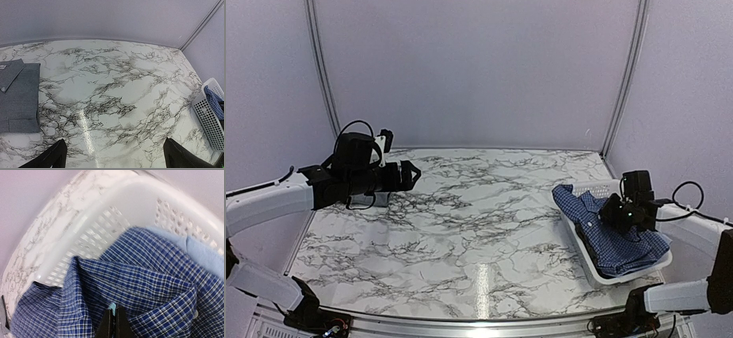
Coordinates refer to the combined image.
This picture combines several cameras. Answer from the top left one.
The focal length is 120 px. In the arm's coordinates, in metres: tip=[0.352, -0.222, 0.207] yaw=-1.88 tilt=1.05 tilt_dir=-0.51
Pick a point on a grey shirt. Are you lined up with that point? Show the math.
Grey shirt: at (19, 95)
Where the gripper would land if lowered straight down: (88, 151)
Error right in the picture ≈ -0.201 m
Error up in the picture ≈ 0.107 m
Picture right, in the arm's axes = (cos(yaw), sin(yaw)) = (cos(-1.88), sin(-1.88)) = (-0.304, -0.953)
Picture up, in the arm's axes = (-sin(yaw), cos(yaw)) = (0.953, -0.304)
Move = error right × picture right + error up × picture up = -0.201 × (-0.304, -0.953) + 0.107 × (0.953, -0.304) = (0.163, 0.159) m
Target = tip + move = (0.352, -0.222) + (0.163, 0.159) = (0.515, -0.063) m
Length of the move = √(0.163² + 0.159²) = 0.228 m
Lined up (within 0.02 m)? 0.228 ≥ 0.02, so no
